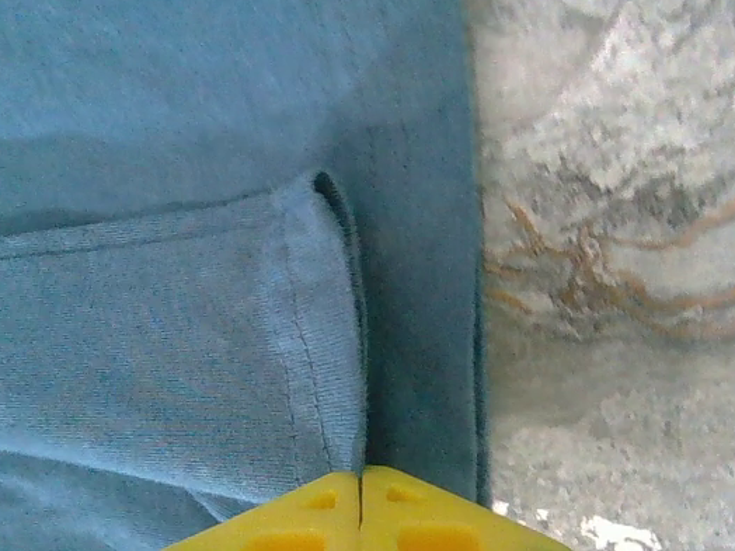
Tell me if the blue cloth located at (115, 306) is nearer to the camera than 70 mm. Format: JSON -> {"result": false}
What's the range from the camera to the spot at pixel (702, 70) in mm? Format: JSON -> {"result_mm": 90}
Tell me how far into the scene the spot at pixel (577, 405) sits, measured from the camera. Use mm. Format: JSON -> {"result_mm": 104}
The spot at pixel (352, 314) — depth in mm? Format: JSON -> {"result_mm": 102}
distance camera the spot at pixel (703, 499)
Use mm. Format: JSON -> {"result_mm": 100}
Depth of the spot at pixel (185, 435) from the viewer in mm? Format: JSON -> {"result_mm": 113}
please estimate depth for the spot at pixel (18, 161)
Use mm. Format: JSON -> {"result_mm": 129}
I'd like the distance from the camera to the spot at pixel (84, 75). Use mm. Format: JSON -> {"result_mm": 121}
